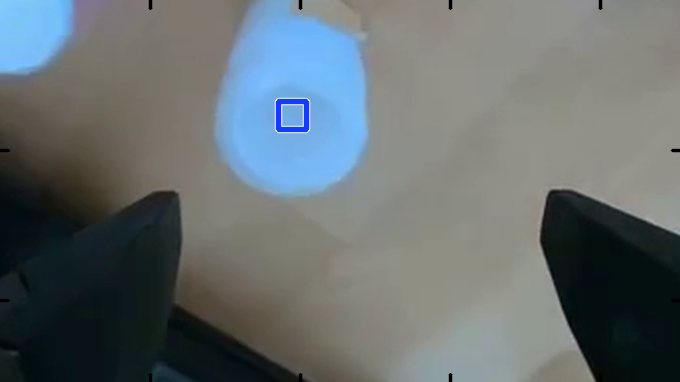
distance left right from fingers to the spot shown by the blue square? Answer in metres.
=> The left/right displacement of the spot shown by the blue square relative to the tool tip is 0.01 m left.
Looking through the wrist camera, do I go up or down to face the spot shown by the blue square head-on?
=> For pointing at the spot shown by the blue square, the required shift in the wrist image is up.
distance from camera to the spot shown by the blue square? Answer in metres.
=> The range from the camera to the spot shown by the blue square is 0.13 m.
